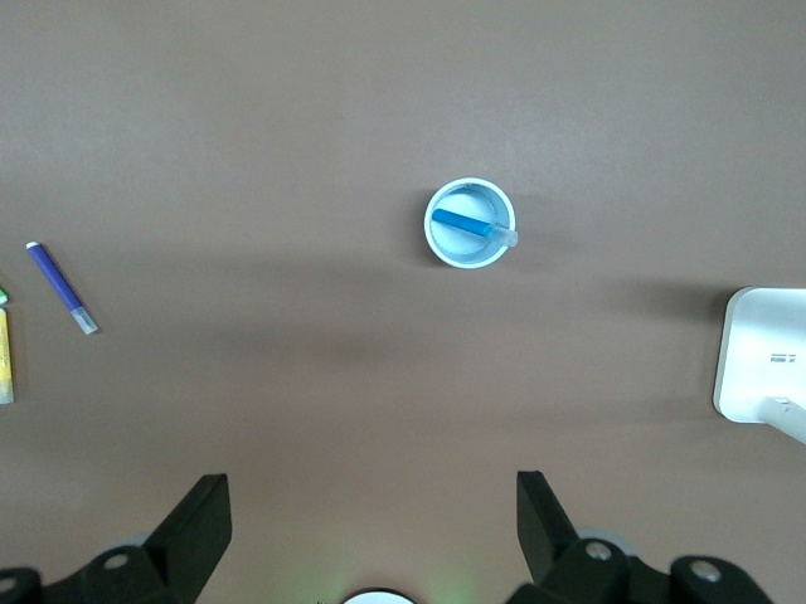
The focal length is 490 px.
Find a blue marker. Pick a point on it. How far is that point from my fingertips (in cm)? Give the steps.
Where the fingertips would meet: at (373, 481), depth ≈ 16.4 cm
Blue marker: at (34, 248), depth ≈ 60.3 cm
Ahead = object depth − fingertip depth = 60.3 − 16.4 = 43.9 cm
Right of the fingertips ≈ -45.3 cm
Down from the fingertips ≈ -12.9 cm
Distance = √(ahead² + right² + down²) = √(43.9² + (-45.3)² + (-12.9)²) = 64.4 cm
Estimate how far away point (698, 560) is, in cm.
9.9
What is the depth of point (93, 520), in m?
0.698
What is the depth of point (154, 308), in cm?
62.5
